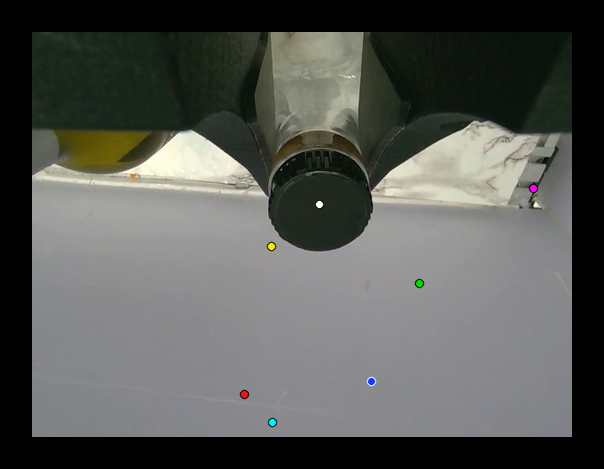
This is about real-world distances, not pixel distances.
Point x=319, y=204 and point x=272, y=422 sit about 0.163 m from each other.
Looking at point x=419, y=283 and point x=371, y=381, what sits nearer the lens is point x=371, y=381.
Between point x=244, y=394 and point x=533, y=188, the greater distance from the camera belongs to point x=533, y=188.
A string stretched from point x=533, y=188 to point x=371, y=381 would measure 0.302 m.
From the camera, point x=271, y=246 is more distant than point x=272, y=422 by 0.130 m.
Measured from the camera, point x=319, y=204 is 0.095 m away.
